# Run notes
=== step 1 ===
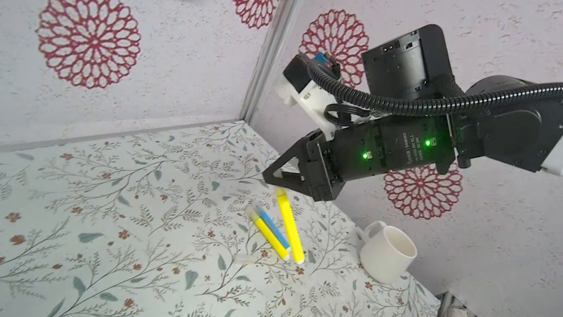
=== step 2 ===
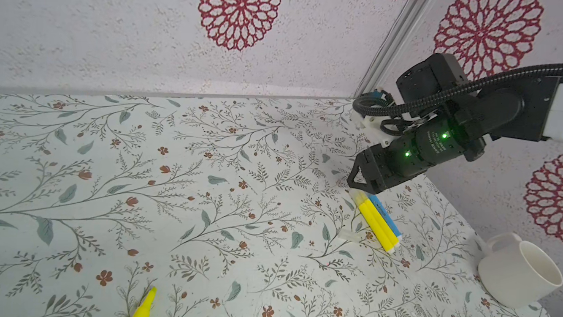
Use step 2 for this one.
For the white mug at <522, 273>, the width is 12.7 cm.
